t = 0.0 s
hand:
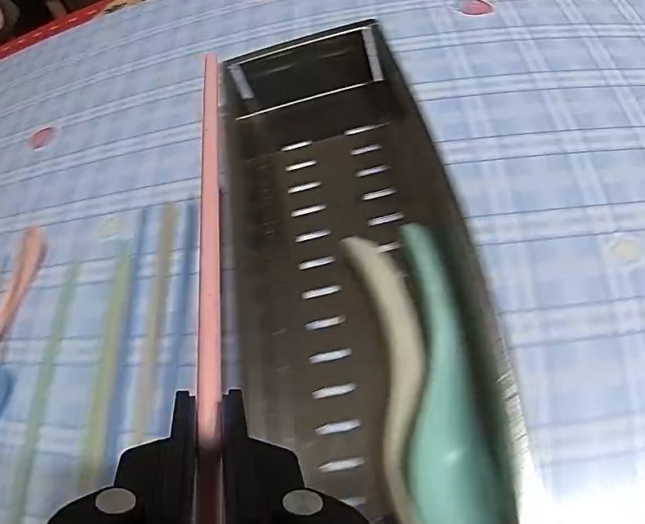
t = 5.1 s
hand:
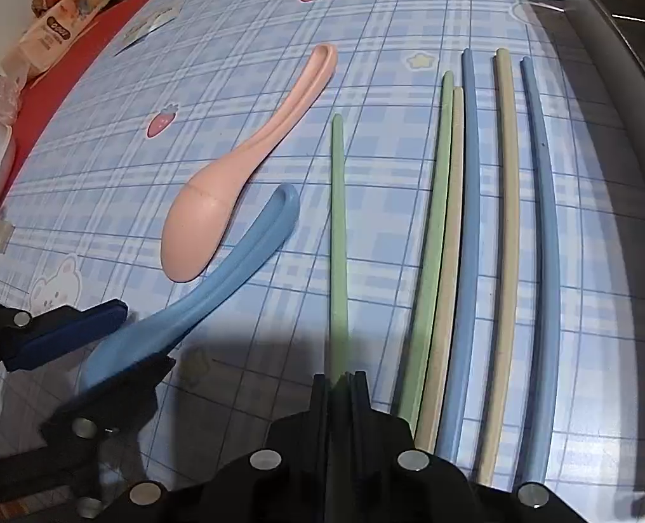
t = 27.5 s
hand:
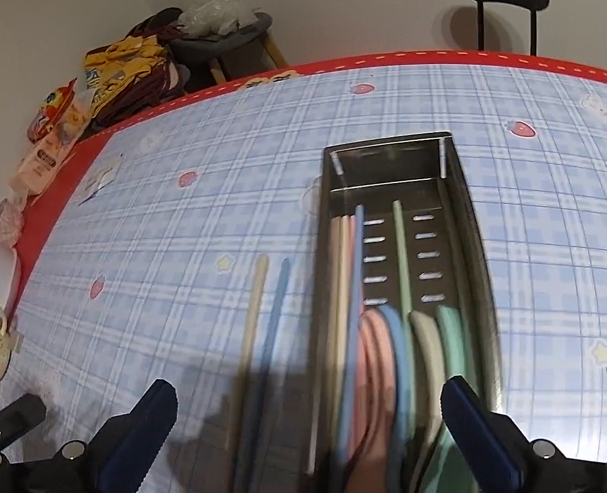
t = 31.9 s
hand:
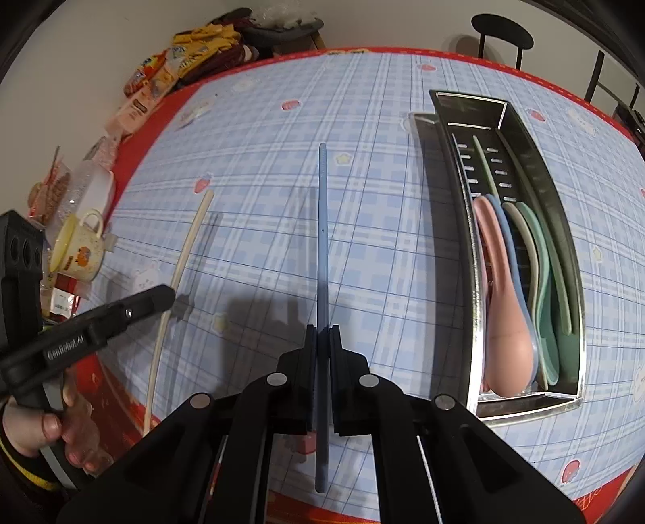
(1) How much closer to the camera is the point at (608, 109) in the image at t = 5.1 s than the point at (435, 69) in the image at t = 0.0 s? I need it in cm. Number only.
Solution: 15.4
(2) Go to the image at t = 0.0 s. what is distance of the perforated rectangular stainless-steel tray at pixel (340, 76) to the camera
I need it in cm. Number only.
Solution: 29.3
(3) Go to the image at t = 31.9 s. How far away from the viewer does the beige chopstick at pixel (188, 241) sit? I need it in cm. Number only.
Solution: 18.2
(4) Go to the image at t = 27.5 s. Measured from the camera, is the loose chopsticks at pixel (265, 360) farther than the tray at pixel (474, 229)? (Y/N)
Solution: Y.
